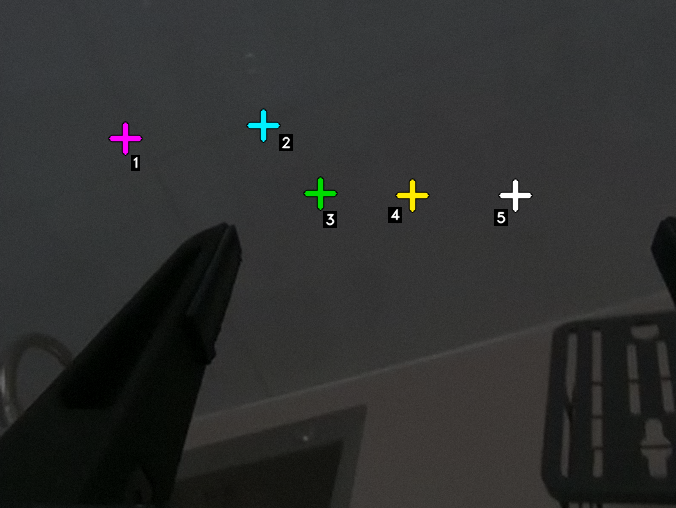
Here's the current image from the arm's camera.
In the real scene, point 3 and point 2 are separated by 9.0 cm, point to point.
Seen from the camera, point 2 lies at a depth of 58.9 cm.
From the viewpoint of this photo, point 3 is 61.3 cm away.
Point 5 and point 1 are 41.3 cm apart.
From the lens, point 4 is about 59.9 cm away.
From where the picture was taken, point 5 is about 58.3 cm away.
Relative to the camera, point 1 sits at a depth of 62.1 cm.
